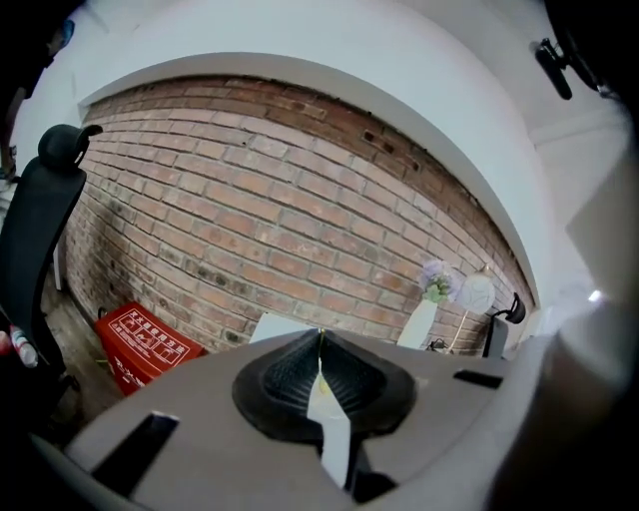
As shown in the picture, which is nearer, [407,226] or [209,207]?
[209,207]

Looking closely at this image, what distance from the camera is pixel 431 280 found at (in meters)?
0.376

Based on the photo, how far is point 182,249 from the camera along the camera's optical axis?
374mm

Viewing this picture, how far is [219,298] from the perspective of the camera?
406 millimetres

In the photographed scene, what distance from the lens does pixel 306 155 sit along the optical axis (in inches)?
15.48

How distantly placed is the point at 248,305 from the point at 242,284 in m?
0.068

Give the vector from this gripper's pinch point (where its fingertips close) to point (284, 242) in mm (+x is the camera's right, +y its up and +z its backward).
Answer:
(-108, 92, -304)

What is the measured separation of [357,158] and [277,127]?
0.268 meters

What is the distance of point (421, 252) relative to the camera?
18.86 inches

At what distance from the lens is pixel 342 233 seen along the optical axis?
17.05 inches

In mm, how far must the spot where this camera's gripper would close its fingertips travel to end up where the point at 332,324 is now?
392

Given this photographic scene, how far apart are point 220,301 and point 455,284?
0.708 meters

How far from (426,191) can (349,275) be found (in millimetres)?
420

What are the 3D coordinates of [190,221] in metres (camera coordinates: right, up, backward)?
(-0.394, 0.105, -0.370)

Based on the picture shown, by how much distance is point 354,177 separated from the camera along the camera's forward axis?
41.9 centimetres

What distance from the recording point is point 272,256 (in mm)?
414

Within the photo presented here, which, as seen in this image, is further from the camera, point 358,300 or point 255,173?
point 358,300

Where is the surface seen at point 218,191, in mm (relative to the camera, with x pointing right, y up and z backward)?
(-297, 189, -373)

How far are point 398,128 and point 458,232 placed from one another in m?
0.473

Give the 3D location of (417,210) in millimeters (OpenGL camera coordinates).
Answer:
(341, 159, -459)

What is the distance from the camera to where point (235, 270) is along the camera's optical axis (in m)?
0.404

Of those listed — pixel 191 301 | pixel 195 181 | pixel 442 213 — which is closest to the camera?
pixel 195 181

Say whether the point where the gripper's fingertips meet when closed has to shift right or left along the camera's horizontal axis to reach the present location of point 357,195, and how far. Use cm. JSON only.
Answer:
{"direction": "right", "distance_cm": 10.6}

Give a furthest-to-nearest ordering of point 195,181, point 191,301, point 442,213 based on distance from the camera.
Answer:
point 442,213 → point 191,301 → point 195,181

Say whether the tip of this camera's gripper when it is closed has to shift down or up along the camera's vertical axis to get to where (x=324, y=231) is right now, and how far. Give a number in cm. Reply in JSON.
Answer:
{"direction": "up", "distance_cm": 12.4}

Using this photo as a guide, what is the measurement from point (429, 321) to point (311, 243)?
0.446 m
